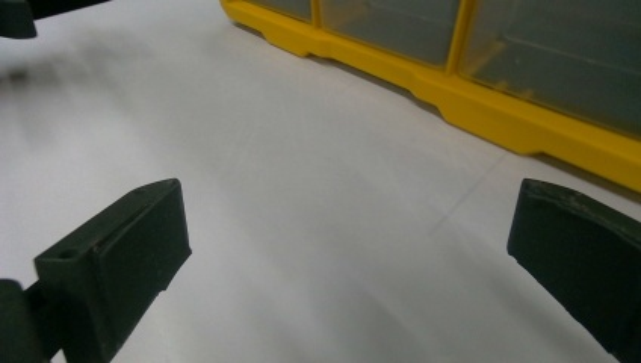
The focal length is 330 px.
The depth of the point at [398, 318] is 0.131 m.
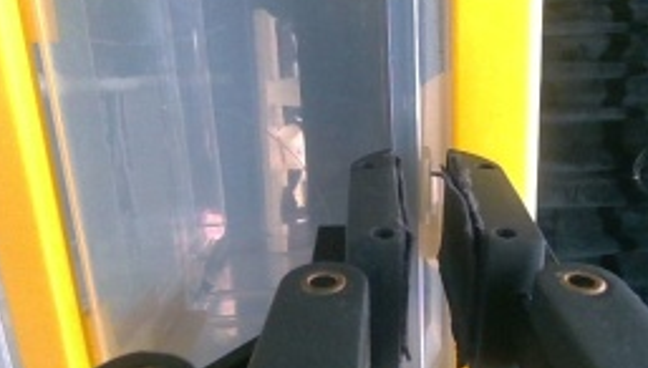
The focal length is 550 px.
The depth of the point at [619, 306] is 0.066 m.
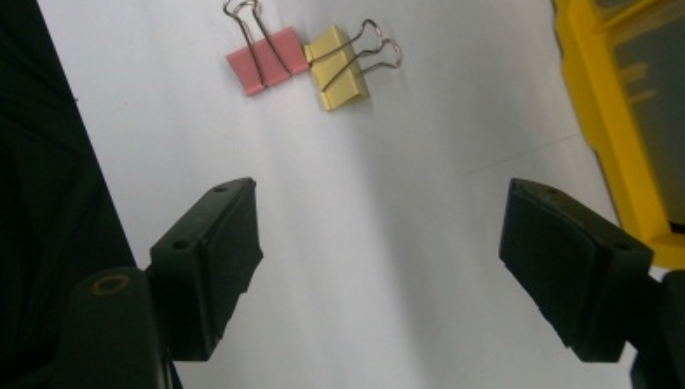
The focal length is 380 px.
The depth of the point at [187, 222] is 0.078 m.
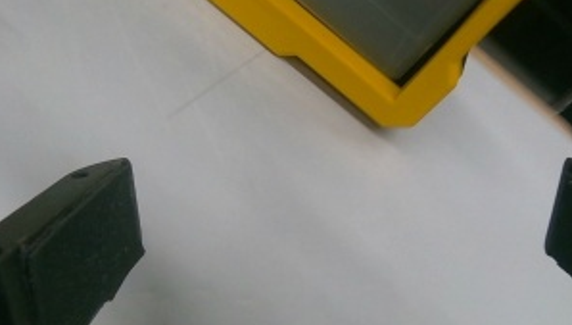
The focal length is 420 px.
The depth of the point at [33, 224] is 0.064 m.
